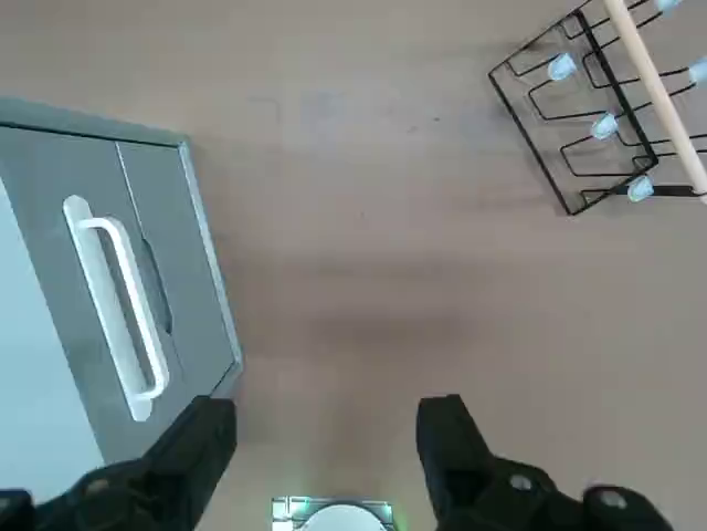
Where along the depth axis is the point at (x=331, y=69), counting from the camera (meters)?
approximately 0.557 meters
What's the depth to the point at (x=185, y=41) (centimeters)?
approximately 55.3 centimeters
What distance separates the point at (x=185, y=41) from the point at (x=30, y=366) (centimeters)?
approximately 44.2 centimeters
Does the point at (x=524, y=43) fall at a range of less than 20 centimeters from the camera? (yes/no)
no
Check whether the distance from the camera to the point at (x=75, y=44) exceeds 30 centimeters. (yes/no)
yes
